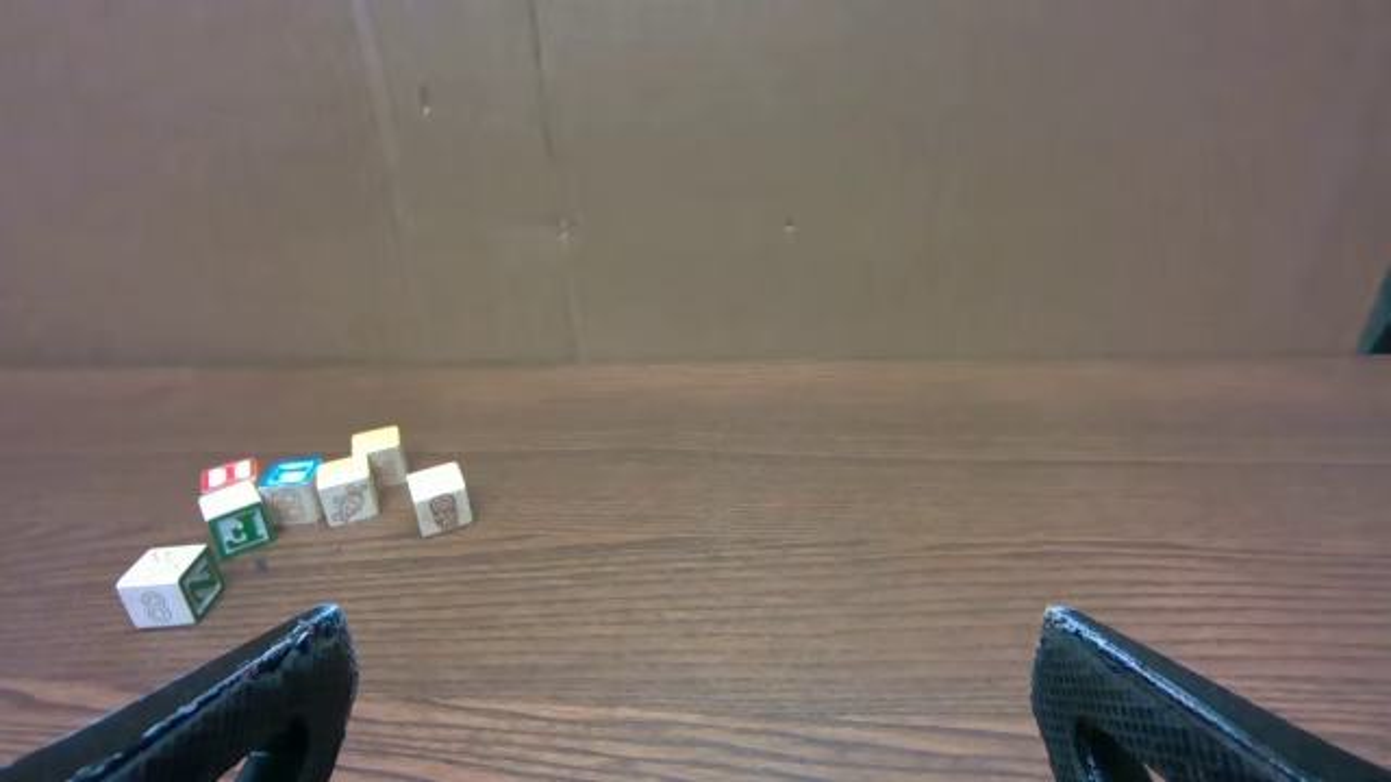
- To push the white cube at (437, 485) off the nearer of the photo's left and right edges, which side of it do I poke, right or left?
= right
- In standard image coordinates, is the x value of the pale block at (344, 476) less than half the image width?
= yes
